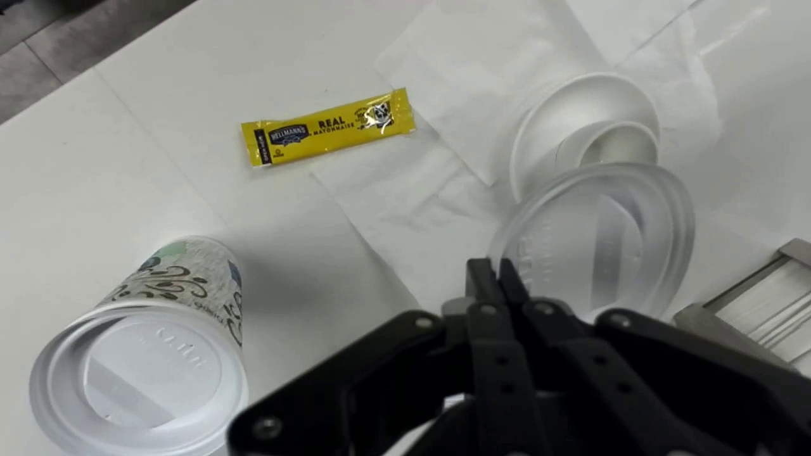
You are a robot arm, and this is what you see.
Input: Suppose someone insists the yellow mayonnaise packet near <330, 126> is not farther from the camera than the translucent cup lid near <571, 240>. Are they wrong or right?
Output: wrong
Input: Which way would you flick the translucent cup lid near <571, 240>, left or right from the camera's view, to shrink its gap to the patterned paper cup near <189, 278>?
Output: left
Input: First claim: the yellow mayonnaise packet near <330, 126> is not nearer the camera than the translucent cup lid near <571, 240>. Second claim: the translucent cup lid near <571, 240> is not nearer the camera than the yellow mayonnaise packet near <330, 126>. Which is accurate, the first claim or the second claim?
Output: the first claim
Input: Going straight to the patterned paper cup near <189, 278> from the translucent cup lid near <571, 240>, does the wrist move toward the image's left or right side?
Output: left
